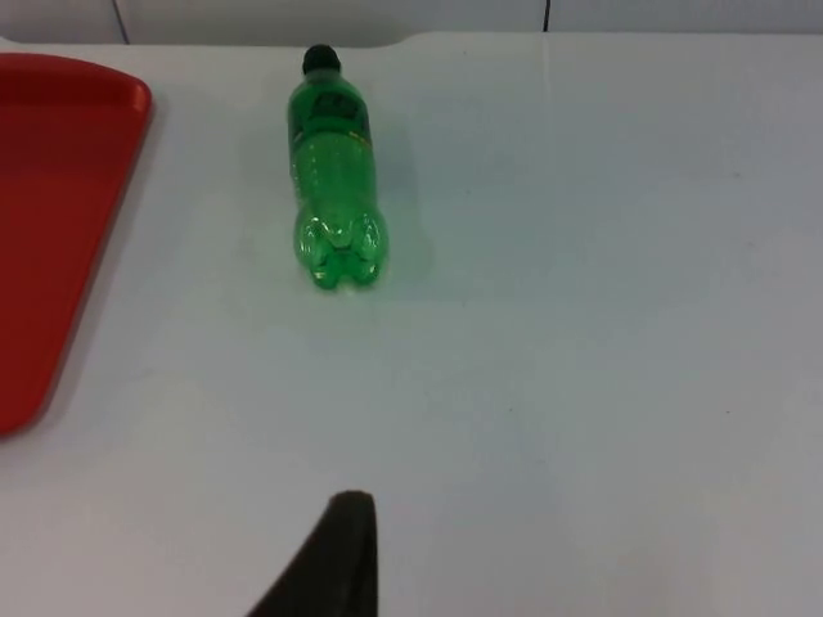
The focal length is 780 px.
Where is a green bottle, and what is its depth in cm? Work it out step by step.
Position in the image: (341, 238)
Edges: (290, 168), (373, 164)
Span in the image = √((373 − 290)² + (168 − 164)²) = 83 px
Physical span ≈ 5.7 cm
Depth = focal length × physical span ÷ span in the image = 780 × 5.7 ÷ 83 = 53.6 cm
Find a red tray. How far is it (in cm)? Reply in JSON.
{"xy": [72, 115], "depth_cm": 65.1}
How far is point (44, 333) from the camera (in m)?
0.50
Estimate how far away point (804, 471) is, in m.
0.43
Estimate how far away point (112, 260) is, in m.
0.55
